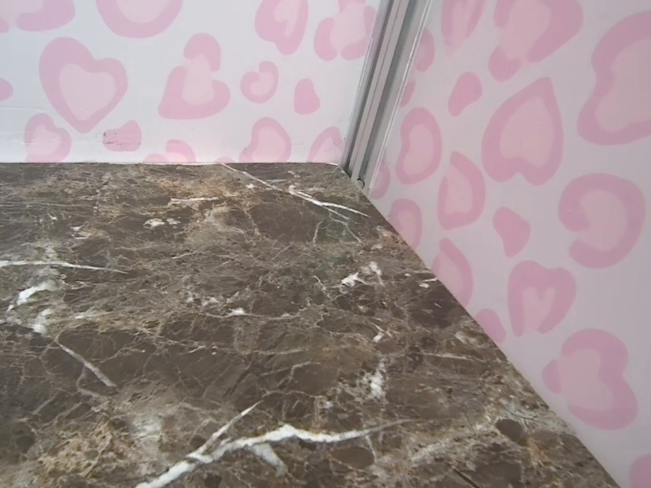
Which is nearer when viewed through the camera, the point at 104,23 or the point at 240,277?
the point at 240,277

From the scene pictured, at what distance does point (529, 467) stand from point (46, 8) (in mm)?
453

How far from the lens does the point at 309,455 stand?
212 mm

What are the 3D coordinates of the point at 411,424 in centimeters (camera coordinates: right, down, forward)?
(4.5, 9.3, 24.4)

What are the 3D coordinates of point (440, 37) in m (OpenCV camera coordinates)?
(0.102, -0.179, 0.447)

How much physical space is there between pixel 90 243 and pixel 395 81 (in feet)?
1.12

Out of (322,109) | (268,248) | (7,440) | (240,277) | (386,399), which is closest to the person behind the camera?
(7,440)

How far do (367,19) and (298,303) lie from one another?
11.95 inches

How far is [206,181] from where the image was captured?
0.40 m

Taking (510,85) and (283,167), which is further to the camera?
(283,167)

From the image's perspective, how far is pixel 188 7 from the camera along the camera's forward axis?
1.274 feet

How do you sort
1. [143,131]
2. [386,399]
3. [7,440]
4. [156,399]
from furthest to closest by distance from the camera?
[143,131] → [386,399] → [156,399] → [7,440]

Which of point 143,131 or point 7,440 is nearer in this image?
point 7,440

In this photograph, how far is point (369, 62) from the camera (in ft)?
1.59

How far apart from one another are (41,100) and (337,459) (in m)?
0.38

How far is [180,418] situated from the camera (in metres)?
0.21

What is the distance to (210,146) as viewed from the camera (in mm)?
462

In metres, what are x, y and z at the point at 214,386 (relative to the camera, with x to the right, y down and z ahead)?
(-0.061, 0.073, 0.228)

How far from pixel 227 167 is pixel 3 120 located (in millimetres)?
205

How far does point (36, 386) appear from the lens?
199mm

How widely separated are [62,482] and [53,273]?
13.8cm

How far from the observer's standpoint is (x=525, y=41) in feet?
1.22

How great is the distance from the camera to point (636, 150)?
30.9 centimetres
